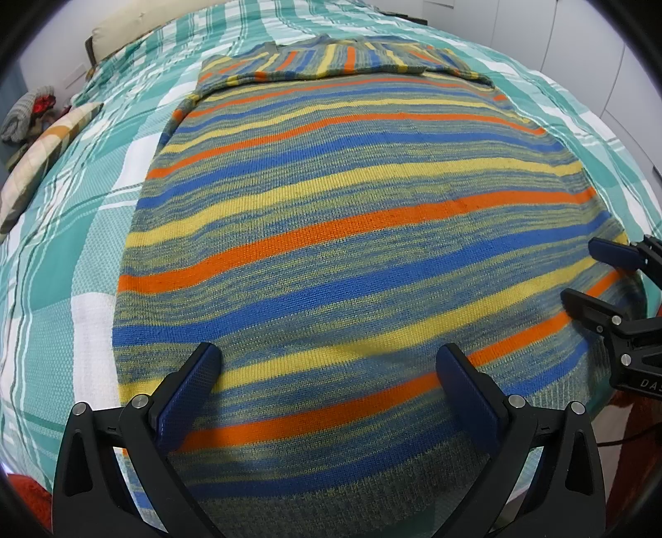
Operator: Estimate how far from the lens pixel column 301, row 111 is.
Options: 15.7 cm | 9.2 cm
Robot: 15.7 cm
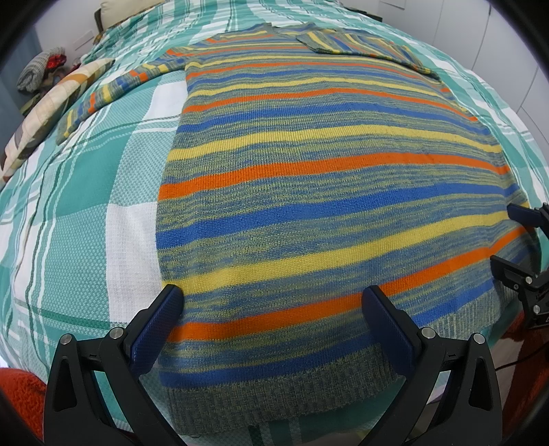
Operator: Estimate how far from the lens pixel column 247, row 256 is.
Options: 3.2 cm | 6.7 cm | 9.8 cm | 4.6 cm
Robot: 9.8 cm
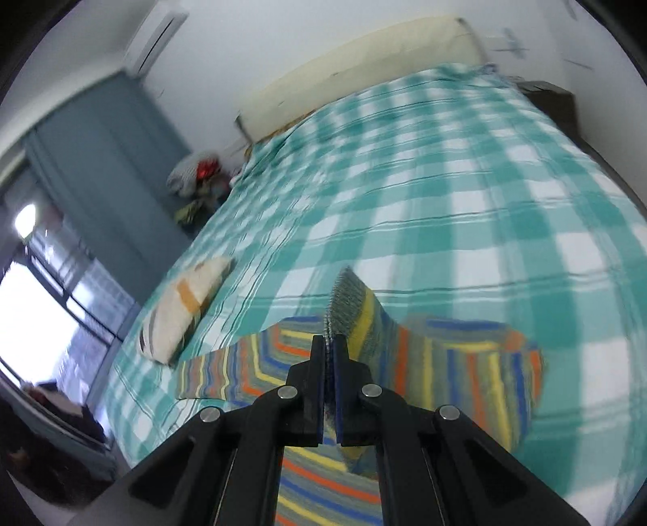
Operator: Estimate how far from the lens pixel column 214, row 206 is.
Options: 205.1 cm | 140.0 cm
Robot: 205.1 cm
